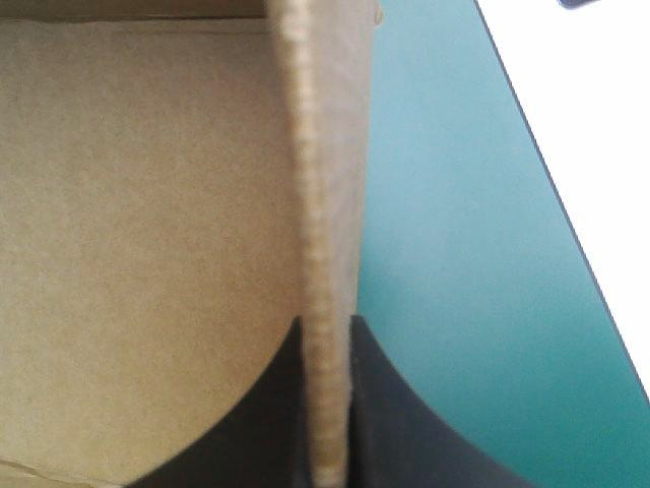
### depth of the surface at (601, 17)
I'd estimate 292 millimetres.

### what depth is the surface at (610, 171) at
Its depth is about 291 millimetres.

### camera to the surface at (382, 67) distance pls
About 294 millimetres.

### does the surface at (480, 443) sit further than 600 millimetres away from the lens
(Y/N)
N

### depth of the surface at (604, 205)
That's 290 millimetres.

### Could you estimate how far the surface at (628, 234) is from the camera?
It's about 289 millimetres away.

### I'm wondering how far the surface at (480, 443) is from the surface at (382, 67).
~223 millimetres

